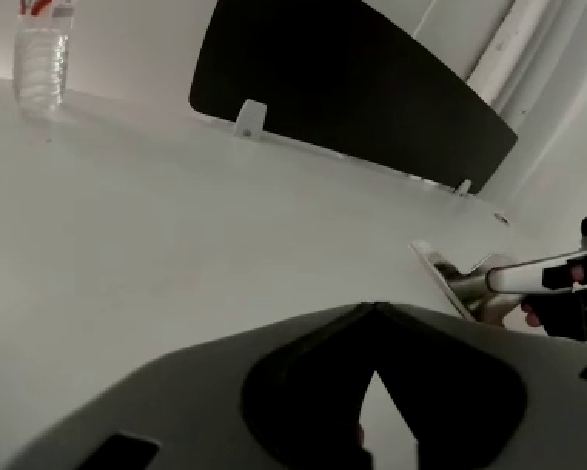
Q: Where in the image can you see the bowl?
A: can't see any bowl
Q: What is the distance between the camera and the dark divider panel near x=339, y=82? In cm, please. Don't use digits.
A: thirty-one centimetres
